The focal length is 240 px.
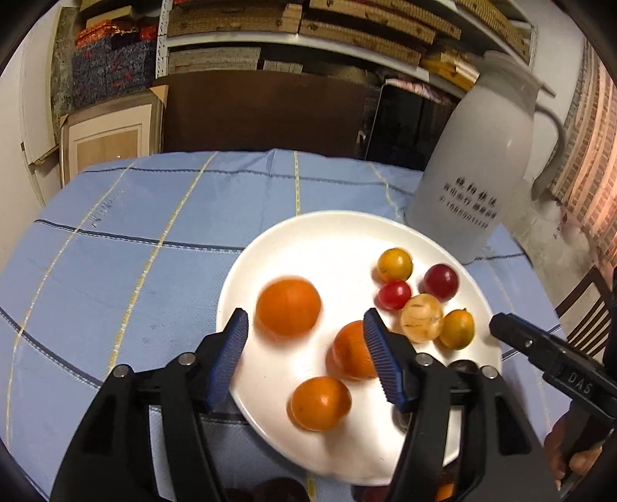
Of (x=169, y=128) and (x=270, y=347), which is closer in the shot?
(x=270, y=347)

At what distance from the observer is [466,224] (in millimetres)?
251

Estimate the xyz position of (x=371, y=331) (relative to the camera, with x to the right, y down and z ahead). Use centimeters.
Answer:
(3.2, 3.7, 10.6)

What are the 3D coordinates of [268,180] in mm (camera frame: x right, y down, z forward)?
(-57, -114, 351)

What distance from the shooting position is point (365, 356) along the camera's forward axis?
0.139 metres

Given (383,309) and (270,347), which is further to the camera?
(383,309)

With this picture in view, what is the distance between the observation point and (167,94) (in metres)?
0.678

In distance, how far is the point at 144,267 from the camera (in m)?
0.203

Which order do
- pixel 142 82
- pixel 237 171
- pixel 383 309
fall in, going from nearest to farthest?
pixel 383 309, pixel 237 171, pixel 142 82

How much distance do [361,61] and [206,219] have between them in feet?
3.338

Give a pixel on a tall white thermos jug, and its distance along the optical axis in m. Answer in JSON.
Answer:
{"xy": [478, 162], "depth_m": 0.206}

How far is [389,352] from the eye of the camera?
82mm

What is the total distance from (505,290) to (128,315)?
480mm

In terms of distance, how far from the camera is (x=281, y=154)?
1.378 feet

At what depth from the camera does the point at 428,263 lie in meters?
0.249

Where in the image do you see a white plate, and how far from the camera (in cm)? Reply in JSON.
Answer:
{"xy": [332, 239], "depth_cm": 24.9}

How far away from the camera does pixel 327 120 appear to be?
0.873m

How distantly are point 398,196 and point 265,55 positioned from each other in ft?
2.795

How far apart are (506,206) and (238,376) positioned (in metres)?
0.352
